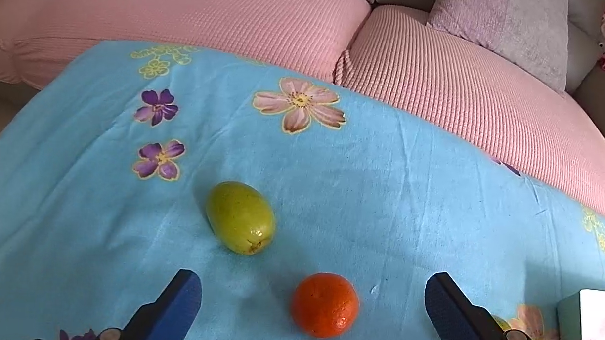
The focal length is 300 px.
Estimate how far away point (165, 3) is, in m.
0.405
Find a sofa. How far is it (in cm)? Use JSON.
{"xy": [256, 3], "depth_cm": 44.8}
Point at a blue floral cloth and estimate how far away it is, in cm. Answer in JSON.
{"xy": [380, 186], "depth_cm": 24.7}
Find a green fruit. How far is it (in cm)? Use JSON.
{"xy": [240, 218], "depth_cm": 17.7}
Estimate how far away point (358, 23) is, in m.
0.600
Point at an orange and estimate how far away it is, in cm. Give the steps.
Pixel: (324, 304)
Opposite edges: (289, 305), (359, 305)
Size in pixels = 359 - 289 = 70 px
Real size: about 4.0 cm
Distance = focal length * real size / size in pixels = 300 * 4.0 / 70 = 17.1 cm
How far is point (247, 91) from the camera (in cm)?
28.2
